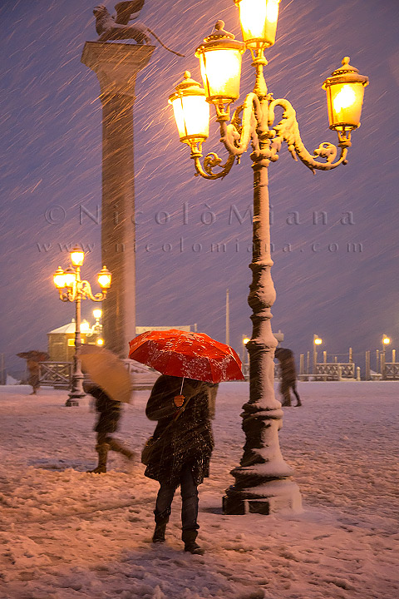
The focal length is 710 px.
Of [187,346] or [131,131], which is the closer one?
[187,346]

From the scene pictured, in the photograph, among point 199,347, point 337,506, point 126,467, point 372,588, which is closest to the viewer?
point 372,588

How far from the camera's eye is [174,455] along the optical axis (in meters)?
5.28

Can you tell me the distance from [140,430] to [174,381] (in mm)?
8296

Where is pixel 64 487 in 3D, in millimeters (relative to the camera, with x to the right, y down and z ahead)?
(-1501, 2083, 7891)

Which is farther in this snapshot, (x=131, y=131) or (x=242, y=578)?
(x=131, y=131)

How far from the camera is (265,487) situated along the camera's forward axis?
6.57m

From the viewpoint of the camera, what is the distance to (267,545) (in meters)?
5.43

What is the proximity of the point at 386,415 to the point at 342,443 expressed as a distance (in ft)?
17.3

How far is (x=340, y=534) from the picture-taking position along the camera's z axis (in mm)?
5805

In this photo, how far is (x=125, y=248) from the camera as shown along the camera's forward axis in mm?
25844

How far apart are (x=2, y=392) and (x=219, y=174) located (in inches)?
915

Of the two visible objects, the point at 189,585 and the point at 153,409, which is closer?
the point at 189,585

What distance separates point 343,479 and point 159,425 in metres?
3.76

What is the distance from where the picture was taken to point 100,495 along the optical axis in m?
7.49

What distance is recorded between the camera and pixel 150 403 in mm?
5324

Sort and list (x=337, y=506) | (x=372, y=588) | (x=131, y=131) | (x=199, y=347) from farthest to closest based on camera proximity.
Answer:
1. (x=131, y=131)
2. (x=337, y=506)
3. (x=199, y=347)
4. (x=372, y=588)

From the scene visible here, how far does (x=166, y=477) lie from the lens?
17.7ft

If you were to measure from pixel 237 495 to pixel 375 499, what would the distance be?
63.9 inches

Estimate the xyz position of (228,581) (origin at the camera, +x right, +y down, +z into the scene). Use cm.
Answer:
(19, 182, 459)

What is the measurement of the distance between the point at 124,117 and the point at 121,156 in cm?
150

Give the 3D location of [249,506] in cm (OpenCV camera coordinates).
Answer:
(46, 190, 654)

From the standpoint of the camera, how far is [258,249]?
7.02 metres
